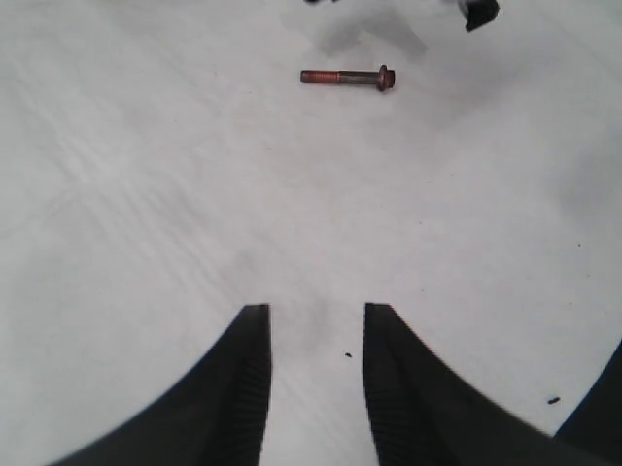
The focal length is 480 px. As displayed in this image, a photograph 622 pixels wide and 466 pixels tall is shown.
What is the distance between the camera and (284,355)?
28.2 cm

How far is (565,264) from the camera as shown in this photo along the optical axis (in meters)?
0.342

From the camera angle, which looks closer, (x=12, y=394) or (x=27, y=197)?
(x=12, y=394)

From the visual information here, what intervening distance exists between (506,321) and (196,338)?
0.647ft

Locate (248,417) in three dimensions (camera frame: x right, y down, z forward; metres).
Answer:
(-0.011, 0.037, 0.086)

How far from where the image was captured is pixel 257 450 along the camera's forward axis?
99 millimetres

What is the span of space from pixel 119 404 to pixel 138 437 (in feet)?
0.727

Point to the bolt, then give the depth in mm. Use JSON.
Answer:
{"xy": [345, 76], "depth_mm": 371}

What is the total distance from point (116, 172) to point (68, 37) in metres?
0.118

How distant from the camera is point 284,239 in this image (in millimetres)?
313

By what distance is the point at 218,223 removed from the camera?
1.018ft

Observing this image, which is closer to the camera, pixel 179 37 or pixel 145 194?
pixel 145 194

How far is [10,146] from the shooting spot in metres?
0.308

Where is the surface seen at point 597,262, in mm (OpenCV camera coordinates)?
(204, 36, 347)

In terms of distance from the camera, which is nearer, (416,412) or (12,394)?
(416,412)

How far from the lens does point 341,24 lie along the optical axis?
0.403 meters

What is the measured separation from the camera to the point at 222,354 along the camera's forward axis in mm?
90

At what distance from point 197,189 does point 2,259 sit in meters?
0.118
